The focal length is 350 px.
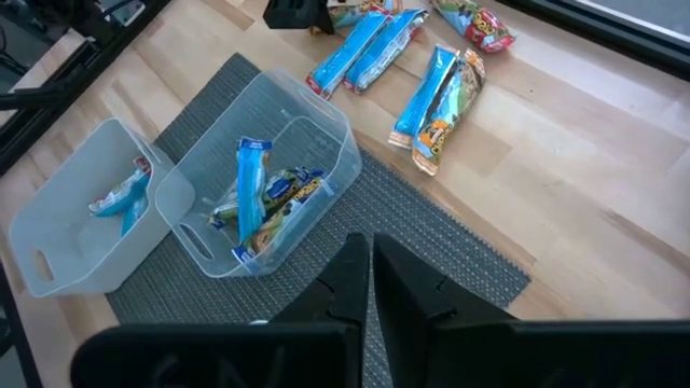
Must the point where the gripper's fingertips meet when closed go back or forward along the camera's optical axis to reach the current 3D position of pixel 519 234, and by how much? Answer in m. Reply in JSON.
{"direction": "forward", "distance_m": 0.213}

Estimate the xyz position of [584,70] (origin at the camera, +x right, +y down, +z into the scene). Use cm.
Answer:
(24.3, -12.2, 35.0)

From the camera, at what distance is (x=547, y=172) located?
1.086 ft

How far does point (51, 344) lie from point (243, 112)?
400 millimetres

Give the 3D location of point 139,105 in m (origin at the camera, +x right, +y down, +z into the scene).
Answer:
(-0.323, -0.139, 0.554)

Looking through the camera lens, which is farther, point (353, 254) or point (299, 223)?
point (299, 223)

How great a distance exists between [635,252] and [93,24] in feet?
2.586

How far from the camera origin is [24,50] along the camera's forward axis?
2.006 metres

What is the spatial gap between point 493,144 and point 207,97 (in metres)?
0.393

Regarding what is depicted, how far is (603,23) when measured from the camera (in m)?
0.347

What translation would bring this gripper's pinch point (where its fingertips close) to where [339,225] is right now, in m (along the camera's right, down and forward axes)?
(-0.015, 0.018, 0.272)

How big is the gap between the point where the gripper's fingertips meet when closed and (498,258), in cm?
25.2

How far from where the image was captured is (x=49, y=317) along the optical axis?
471 millimetres

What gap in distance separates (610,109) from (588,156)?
5.3 centimetres

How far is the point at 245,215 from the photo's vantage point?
1.244 ft

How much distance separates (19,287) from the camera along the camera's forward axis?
0.508 m

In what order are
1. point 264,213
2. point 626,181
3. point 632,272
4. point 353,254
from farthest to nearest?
point 264,213
point 626,181
point 632,272
point 353,254

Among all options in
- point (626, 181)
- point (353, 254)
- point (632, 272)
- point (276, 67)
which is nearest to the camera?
point (353, 254)

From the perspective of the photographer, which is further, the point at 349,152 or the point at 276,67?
the point at 276,67

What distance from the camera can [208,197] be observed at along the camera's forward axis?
0.433m

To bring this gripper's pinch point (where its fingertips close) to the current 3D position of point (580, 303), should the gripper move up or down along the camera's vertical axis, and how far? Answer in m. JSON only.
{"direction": "down", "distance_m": 0.074}

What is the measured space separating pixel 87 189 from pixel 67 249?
86 mm

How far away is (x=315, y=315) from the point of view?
0.060 m

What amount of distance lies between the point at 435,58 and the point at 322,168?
0.174m

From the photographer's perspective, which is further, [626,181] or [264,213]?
[264,213]

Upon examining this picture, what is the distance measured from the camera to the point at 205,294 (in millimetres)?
405

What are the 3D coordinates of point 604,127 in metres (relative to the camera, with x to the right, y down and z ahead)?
(0.246, -0.061, 0.327)
